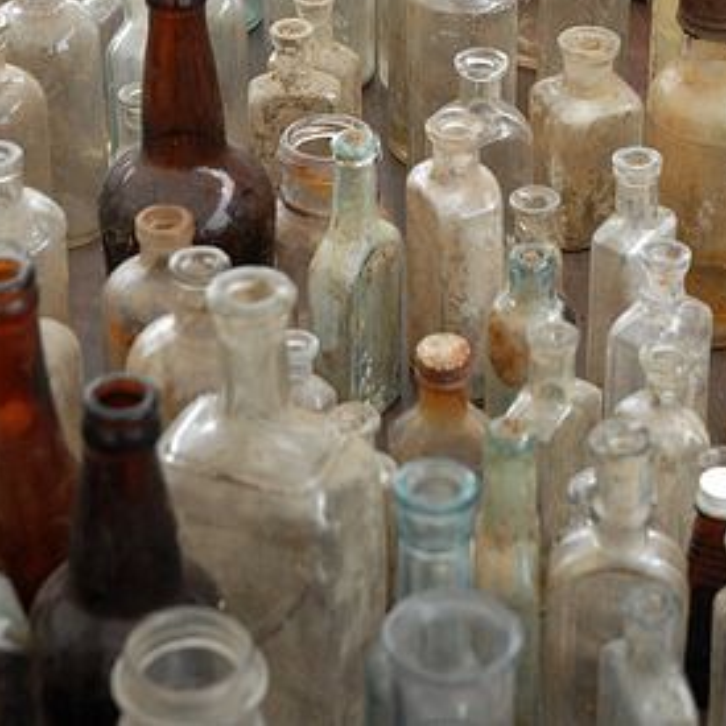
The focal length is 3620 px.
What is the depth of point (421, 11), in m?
1.754
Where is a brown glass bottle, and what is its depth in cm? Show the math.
Location: (11, 436)
Endpoints: (3, 246), (25, 605)
Apparent span = sqrt((25 - 3)^2 + (605 - 246)^2) = 360 px
Actual span ≈ 14.0 cm
Distance = focal length * actual span / apparent span = 3620 * 14.0 / 360 = 140.8 cm
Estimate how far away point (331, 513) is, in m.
1.400
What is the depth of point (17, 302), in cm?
137.0
